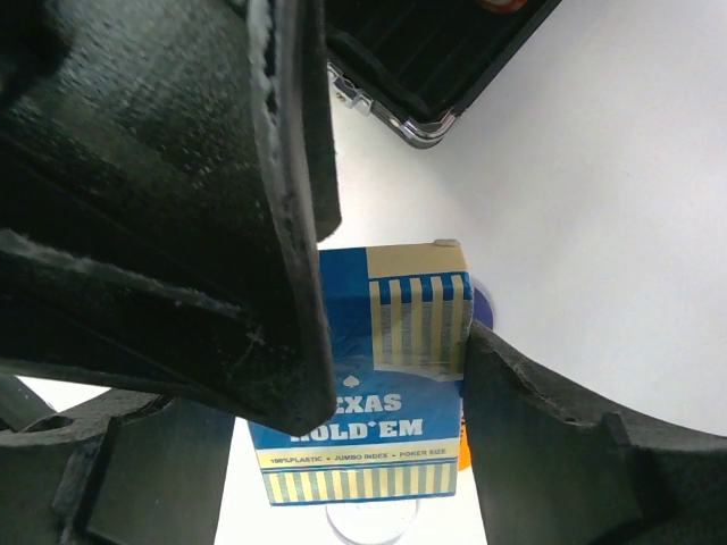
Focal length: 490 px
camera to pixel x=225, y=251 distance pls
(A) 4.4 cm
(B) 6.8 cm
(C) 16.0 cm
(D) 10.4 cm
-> B
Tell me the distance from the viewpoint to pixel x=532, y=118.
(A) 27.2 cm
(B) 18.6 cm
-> A
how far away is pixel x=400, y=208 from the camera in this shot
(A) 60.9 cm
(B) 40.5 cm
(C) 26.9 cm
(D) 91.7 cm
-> C
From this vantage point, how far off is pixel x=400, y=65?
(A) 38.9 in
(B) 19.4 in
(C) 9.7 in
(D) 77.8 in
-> C
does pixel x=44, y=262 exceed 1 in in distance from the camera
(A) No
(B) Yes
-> B
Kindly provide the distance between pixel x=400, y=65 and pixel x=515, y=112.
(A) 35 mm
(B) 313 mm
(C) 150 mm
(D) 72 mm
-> D
